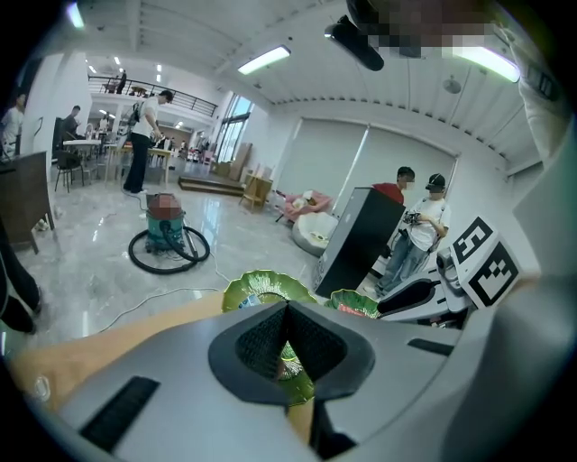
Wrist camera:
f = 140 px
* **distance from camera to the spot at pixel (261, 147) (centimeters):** 352
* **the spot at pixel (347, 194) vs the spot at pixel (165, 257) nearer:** spot at pixel (165, 257)
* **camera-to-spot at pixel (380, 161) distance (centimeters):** 206
